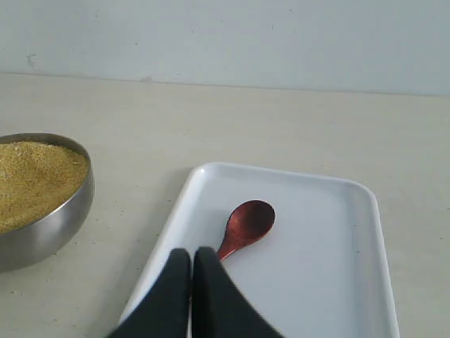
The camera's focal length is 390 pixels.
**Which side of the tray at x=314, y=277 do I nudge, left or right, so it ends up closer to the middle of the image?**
Right

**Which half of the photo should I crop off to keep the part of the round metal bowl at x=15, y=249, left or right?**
Right

